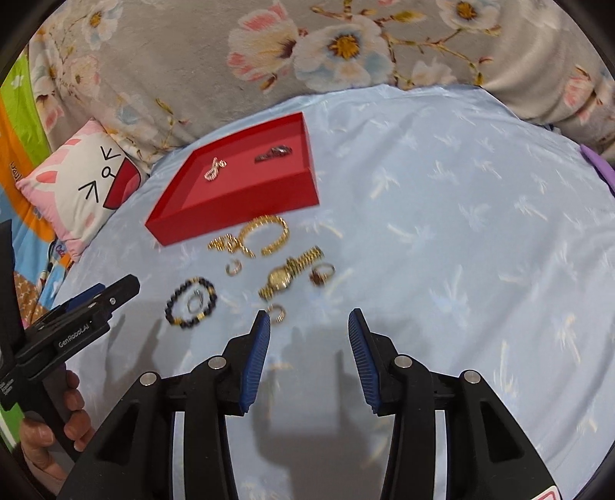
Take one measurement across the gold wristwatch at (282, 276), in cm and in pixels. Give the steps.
Real size ≈ 7.3 cm
Edges: (260, 296), (317, 246)
Size in the image = √((317 - 260)² + (296 - 246)²) = 76 px
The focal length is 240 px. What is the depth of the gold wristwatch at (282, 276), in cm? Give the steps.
Distance = focal length · real size / size in the image = 240 · 7.3 / 76 = 23.1 cm
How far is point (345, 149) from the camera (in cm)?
34.2
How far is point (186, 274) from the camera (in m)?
0.257
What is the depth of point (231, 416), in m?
0.145
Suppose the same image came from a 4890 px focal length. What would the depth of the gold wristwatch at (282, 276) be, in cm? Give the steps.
Distance = focal length · real size / size in the image = 4890 · 7.3 / 76 = 469.7 cm
